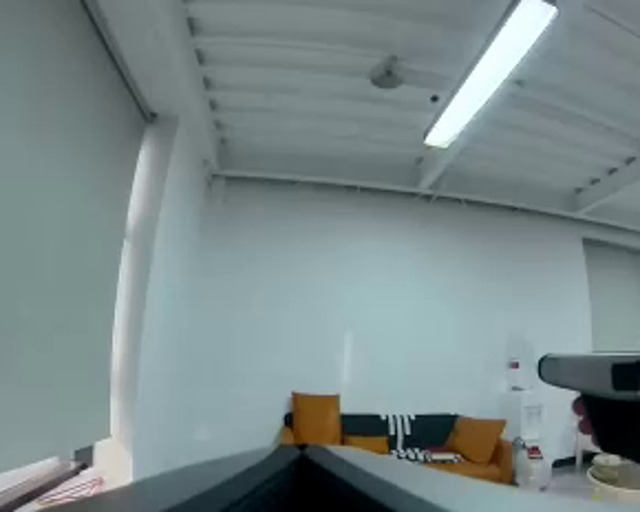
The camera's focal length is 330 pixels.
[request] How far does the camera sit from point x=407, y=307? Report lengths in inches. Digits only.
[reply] 116.4
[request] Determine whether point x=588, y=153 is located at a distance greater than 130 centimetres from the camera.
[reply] Yes
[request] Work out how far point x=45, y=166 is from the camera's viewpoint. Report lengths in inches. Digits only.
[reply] 41.7
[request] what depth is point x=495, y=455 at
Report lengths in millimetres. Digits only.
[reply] 2077
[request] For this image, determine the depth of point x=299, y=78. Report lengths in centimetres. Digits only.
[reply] 215.2
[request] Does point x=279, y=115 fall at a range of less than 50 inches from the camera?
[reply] No
